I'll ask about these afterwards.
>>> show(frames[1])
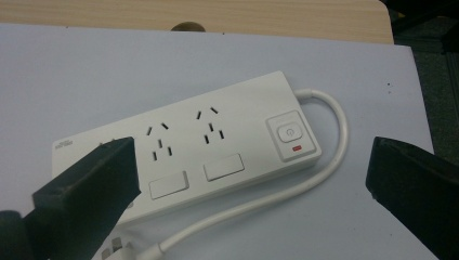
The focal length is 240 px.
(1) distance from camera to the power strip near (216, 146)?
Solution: 18.8 centimeters.
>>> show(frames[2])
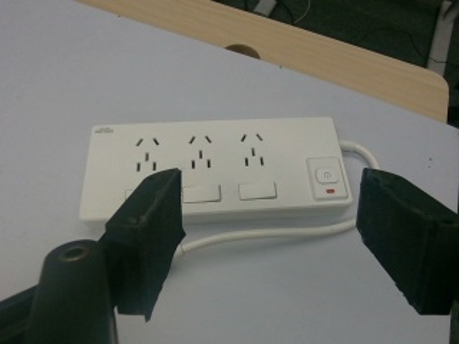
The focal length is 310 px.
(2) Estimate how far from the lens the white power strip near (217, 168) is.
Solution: 25.5 centimeters.
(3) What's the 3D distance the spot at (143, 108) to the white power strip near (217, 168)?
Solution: 11.1 centimeters.
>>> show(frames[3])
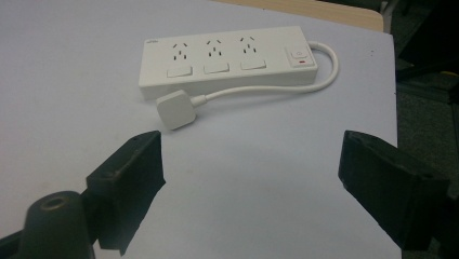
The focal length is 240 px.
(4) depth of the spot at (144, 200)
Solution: 8.1 centimeters.
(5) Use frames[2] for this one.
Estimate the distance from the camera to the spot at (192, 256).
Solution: 24.8 centimeters.
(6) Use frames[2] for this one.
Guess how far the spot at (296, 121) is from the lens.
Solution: 27.8 centimeters.
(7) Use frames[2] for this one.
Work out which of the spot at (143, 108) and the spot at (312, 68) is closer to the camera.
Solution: The spot at (143, 108).
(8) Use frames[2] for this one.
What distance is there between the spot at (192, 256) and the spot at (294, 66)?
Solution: 25.2 centimeters.
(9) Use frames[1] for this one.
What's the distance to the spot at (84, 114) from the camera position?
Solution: 24.1 centimeters.
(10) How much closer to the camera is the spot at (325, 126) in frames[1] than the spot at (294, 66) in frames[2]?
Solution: 15.7 centimeters.
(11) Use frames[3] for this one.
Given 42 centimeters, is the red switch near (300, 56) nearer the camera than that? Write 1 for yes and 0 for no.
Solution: 1
